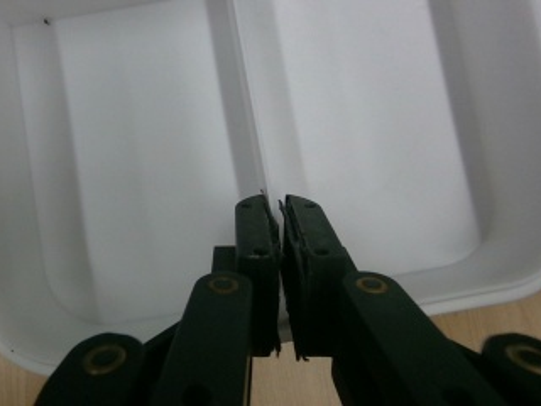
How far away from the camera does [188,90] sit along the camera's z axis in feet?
0.640

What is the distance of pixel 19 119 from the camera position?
18.3 centimetres

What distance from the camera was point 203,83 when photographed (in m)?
0.196

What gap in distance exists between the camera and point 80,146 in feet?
0.617

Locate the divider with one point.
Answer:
(244,93)

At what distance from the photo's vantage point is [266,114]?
0.646 ft

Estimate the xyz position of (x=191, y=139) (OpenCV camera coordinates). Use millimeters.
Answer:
(-42, -34, 193)

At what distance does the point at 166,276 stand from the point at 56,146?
9.1 cm

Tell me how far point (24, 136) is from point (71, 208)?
47 millimetres

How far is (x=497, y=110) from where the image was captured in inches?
7.58

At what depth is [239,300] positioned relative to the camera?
7.0 cm

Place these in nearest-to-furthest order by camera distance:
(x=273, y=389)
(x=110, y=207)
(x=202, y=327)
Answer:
(x=202, y=327), (x=110, y=207), (x=273, y=389)

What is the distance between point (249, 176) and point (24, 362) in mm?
124

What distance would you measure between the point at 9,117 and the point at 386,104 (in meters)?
0.198

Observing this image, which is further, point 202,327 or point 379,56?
point 379,56

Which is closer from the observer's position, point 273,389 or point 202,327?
point 202,327

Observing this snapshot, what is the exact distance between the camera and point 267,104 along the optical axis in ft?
0.647

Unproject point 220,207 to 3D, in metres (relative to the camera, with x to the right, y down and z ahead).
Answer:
(-0.026, 0.002, 0.188)
